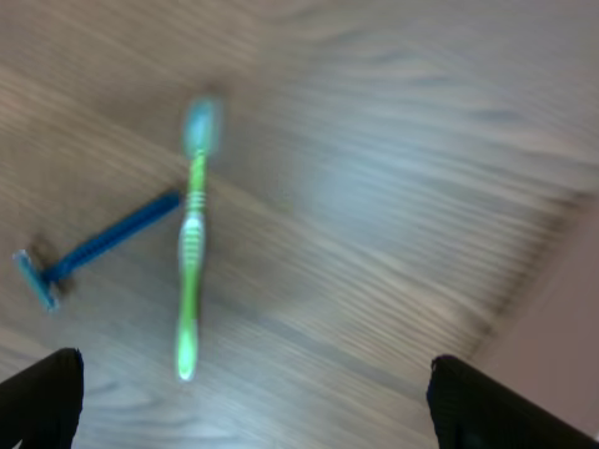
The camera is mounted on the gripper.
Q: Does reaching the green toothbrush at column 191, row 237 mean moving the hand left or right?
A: left
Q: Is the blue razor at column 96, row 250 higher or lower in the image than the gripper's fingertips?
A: higher
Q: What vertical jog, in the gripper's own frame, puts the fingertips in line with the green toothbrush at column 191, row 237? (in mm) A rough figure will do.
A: 53 down
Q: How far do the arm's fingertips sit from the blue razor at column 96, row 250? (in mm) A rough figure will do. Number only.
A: 203
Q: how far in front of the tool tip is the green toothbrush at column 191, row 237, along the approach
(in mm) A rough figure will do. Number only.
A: 168
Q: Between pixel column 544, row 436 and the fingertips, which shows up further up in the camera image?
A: the fingertips
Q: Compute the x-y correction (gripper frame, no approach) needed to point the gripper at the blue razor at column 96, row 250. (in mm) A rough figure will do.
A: 107 left, 59 down
